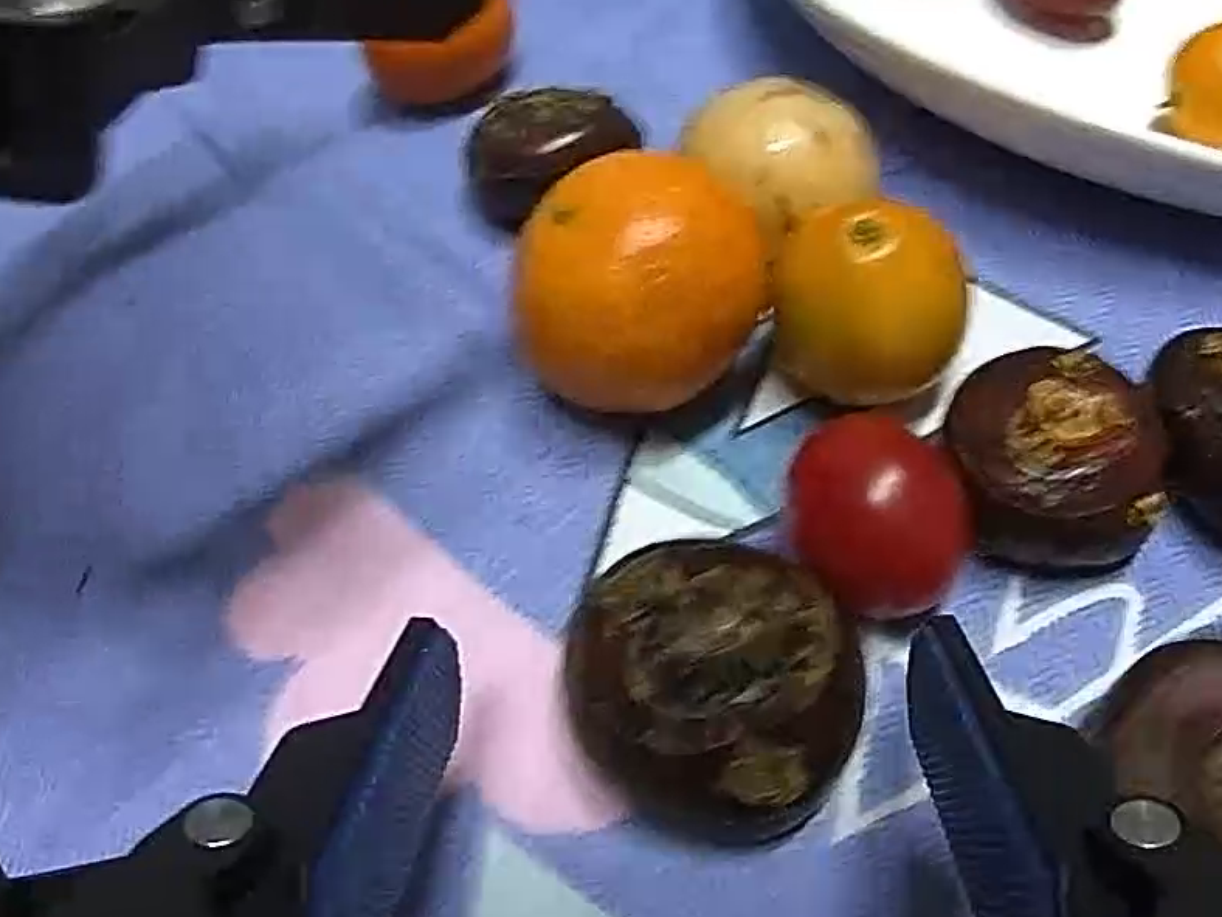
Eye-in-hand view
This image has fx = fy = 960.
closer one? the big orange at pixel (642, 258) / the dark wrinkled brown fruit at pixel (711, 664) the dark wrinkled brown fruit
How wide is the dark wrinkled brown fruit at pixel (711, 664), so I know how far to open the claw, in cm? 4.2 centimeters
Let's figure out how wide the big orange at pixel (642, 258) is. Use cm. 4.3 centimeters
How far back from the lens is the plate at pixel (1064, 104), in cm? 17.2 centimeters
